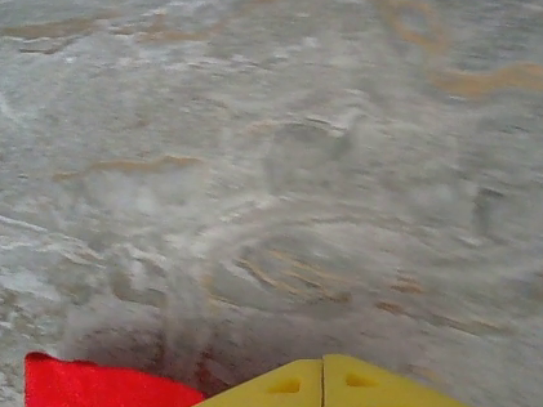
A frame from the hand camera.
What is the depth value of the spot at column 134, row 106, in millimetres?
185 mm
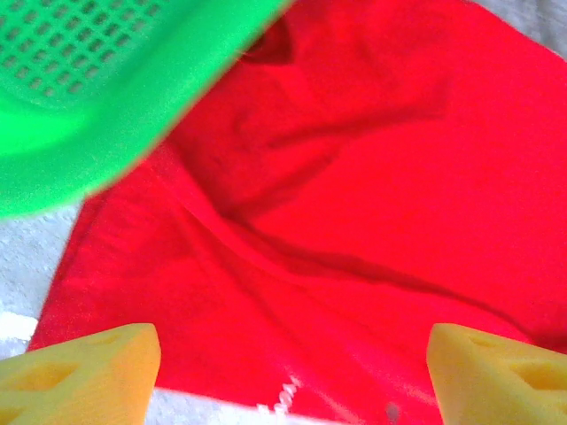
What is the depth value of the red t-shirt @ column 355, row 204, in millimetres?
245 mm
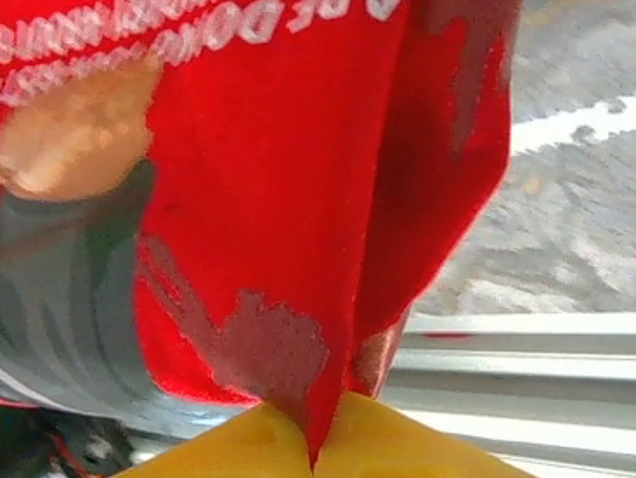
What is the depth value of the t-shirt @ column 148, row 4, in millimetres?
142 mm
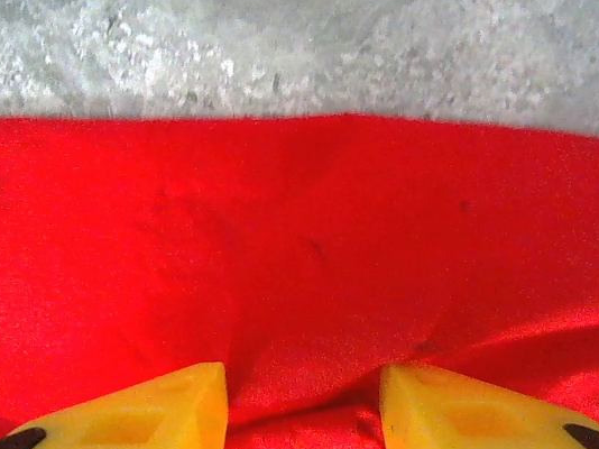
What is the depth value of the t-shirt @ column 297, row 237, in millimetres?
94 mm
